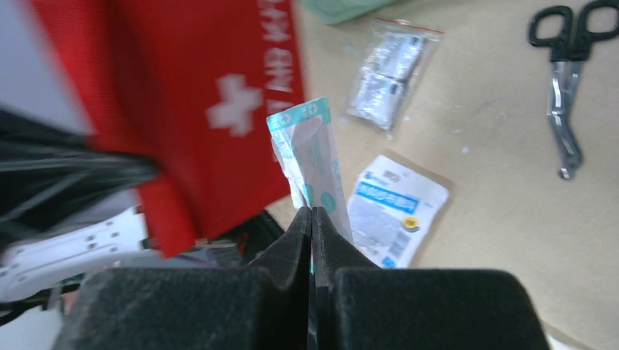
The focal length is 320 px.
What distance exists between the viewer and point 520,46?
285 mm

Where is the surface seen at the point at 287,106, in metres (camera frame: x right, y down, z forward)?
(-0.018, -0.049, 0.210)

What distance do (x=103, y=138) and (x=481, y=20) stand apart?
1.095 feet

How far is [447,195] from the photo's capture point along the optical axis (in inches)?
12.21

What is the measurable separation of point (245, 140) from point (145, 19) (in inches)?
3.18

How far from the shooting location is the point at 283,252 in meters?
0.09

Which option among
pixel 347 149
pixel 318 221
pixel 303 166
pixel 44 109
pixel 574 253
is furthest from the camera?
pixel 44 109

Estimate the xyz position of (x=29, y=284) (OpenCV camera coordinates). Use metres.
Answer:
(-0.347, 0.127, 0.381)

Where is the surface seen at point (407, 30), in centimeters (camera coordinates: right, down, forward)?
(10.2, -16.5, 34.7)

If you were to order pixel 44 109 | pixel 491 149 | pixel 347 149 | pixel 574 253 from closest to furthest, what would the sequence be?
1. pixel 574 253
2. pixel 491 149
3. pixel 347 149
4. pixel 44 109

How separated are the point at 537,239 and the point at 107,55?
13.20 inches

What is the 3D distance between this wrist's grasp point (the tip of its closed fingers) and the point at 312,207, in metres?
0.009

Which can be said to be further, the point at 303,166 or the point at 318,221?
the point at 303,166

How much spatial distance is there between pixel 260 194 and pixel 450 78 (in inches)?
9.12

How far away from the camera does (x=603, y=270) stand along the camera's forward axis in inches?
9.84

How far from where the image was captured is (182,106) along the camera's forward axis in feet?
0.53

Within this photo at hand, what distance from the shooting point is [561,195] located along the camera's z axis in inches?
10.48

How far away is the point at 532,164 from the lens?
279 mm

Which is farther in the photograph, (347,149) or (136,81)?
(347,149)

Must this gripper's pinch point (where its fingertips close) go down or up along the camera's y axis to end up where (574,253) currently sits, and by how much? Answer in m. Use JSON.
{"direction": "down", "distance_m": 0.046}

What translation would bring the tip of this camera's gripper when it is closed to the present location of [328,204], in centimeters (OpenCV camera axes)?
(0.8, -0.4, 0.3)

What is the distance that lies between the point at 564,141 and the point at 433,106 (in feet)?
0.39

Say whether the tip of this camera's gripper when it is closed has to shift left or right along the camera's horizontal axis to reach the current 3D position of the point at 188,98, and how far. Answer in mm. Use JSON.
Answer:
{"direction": "left", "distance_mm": 64}

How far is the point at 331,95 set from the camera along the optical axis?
0.41 m

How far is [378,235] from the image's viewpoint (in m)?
0.35

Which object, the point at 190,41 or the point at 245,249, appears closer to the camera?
the point at 190,41

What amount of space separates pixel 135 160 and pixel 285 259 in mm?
132
